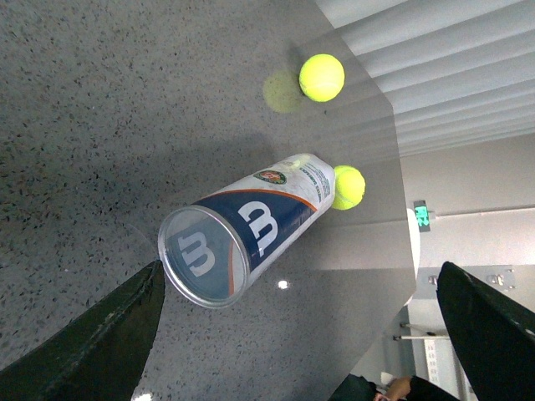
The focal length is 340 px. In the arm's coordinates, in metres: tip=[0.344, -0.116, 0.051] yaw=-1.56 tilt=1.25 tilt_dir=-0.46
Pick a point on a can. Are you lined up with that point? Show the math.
Can: at (243, 237)
Spot straight below the gripper: (59, 314)
Offset right in the image ~ 0.051 m
Offset up in the image ~ 0.043 m
Image right, in the arm's axes = (cos(yaw), sin(yaw)) = (cos(-1.56), sin(-1.56)) = (0.011, -1.000)
Image up, in the arm's axes = (-sin(yaw), cos(yaw)) = (1.000, 0.011)
Move = offset right * image right + offset up * image up = 0.051 * (0.011, -1.000) + 0.043 * (1.000, 0.011) = (0.044, -0.051) m
New position = tip + move = (0.344, -0.116) + (0.044, -0.051) = (0.388, -0.167) m
Distance to move = sqrt(0.044**2 + (-0.051)**2) = 0.067 m
Lined up (within 0.02 m)? 0.067 >= 0.02, so no
